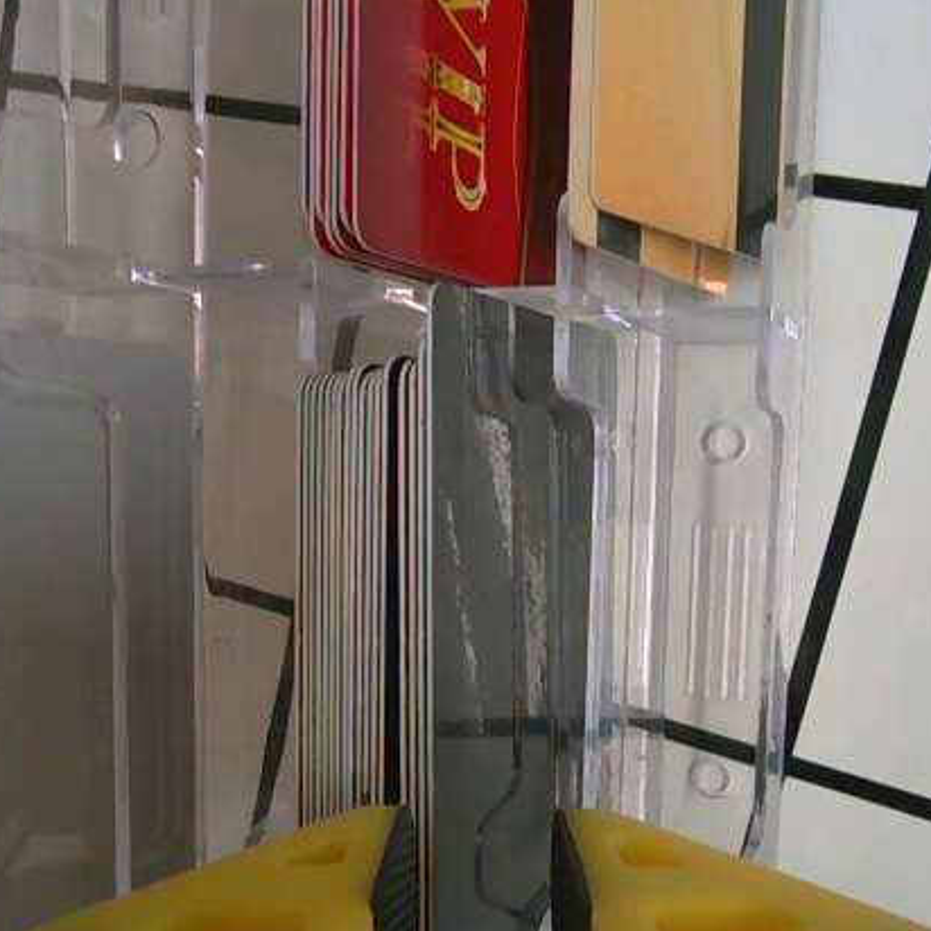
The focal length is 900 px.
**Question:** Setting something down next to the grey card at pixel (486, 658) but not between the grey card at pixel (486, 658) and the tan card at pixel (667, 102), which side of the grey card at pixel (486, 658) should it go, left or right? Return JSON.
**Answer:** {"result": "left"}

**Question:** If the arm picks up the grey card at pixel (486, 658) and sets it down on the tan card at pixel (667, 102), is its sideways motion in the image rightward? Return JSON.
**Answer:** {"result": "yes"}

**Question:** Trimming the image upward from its lower edge, which of the tan card at pixel (667, 102) or the grey card at pixel (486, 658) is the last to be trimmed off? Return JSON.
**Answer:** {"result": "the tan card"}

